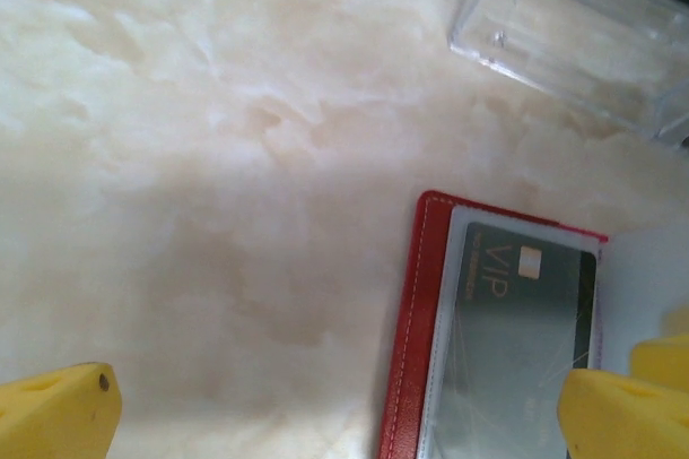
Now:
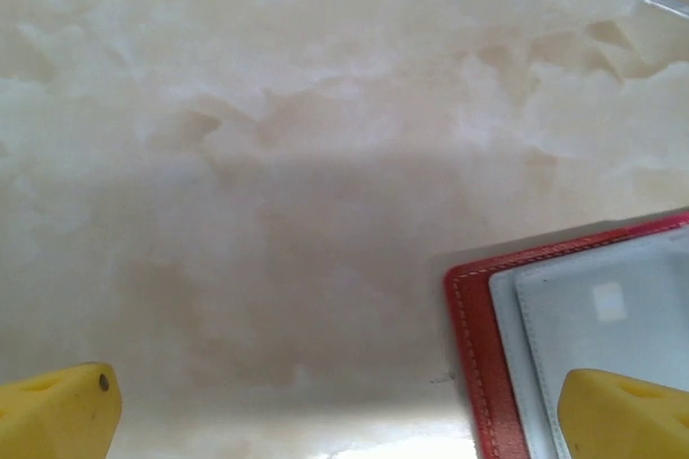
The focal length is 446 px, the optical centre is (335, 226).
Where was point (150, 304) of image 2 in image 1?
[202, 265]
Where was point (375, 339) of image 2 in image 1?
[393, 315]
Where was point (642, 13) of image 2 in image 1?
[599, 93]
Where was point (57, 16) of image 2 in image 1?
[151, 12]
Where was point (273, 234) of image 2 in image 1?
[317, 217]
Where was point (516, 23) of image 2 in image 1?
[514, 84]
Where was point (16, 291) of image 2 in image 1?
[75, 239]
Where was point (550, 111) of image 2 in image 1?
[535, 152]
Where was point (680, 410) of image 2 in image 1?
on the gripper
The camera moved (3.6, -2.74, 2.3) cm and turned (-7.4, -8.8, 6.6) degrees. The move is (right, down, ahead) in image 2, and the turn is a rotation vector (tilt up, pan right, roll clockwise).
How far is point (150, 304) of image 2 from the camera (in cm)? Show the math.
Same point in image 1: (202, 265)
Lens distortion: small
Without the rotation = (202, 265) rotated by (7.4, 8.8, -6.6) degrees = (276, 218)
Parallax in x = 276 − 150 = 126 px
Pixels from centre = 276 − 335 = -59 px
Depth = (focal length × move right − pixels from centre × move ahead) ÷ parallax = (446 × 3.6 − (-59) × 2.3) ÷ 126 = (1605.6 − (-135.7)) ÷ 126 = 1741.3 ÷ 126 = 13.8 cm
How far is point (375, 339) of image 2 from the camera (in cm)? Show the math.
Same point in image 1: (393, 315)
Lens distortion: small
Without the rotation = (393, 315) rotated by (7.4, 8.8, -6.6) degrees = (470, 247)
Parallax in x = 470 − 375 = 95 px
Pixels from centre = 470 − 335 = 135 px
Depth = (focal length × move right − pixels from centre × move ahead) ÷ parallax = (446 × 3.6 − 135 × 2.3) ÷ 95 = (1605.6 − 310.5) ÷ 95 = 1295.1 ÷ 95 = 13.6 cm
